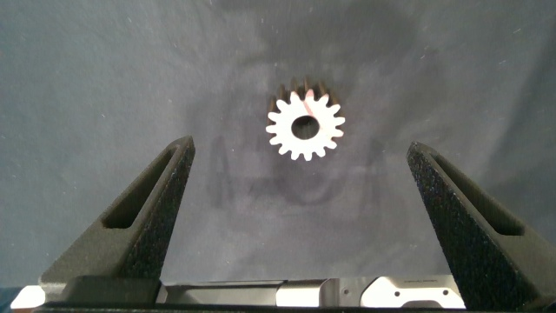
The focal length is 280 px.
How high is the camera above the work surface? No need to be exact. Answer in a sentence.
The camera is at 16 cm.

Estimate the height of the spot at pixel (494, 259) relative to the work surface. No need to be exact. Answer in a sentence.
Its height is 11 cm.

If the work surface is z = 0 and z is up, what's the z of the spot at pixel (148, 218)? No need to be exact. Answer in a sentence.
It's 10 cm up.

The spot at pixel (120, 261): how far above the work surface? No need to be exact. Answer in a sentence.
Its height is 12 cm.

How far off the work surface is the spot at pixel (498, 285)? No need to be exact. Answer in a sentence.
It's 12 cm up.

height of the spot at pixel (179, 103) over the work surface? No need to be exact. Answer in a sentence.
It's 0 cm up.

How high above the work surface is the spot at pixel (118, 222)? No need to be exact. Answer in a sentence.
It's 10 cm up.

